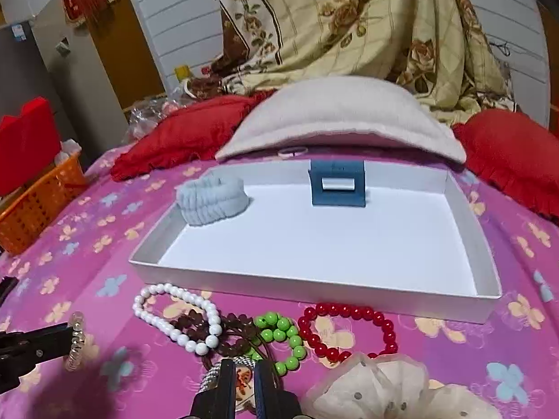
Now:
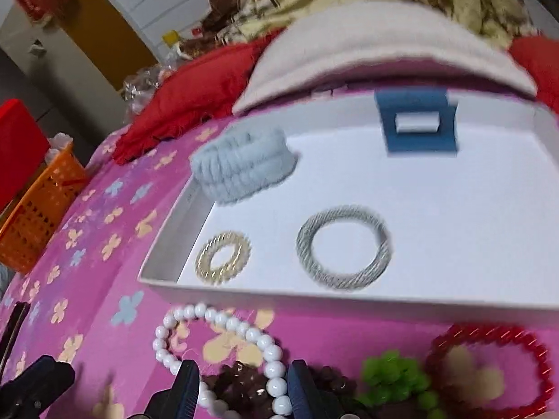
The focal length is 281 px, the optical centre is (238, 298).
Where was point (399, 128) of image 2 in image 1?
[325, 187]
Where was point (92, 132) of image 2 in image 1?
[91, 140]
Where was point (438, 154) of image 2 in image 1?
[350, 205]
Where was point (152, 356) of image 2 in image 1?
[130, 314]
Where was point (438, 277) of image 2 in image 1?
[319, 278]
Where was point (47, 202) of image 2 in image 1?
[49, 198]
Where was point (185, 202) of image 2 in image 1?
[168, 219]
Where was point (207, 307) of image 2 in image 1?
[172, 285]
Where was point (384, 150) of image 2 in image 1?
[311, 201]
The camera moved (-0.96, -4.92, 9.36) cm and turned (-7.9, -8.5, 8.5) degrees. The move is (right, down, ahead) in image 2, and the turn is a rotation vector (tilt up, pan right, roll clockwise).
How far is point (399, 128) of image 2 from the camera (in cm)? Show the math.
Match in image 1: (325, 187)
Lens distortion: too large to triangulate
Depth by eye ≈ 16.4 cm
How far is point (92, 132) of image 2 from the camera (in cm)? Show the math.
Match in image 1: (91, 140)
Lens distortion: too large to triangulate
Depth by eye ≈ 139.8 cm
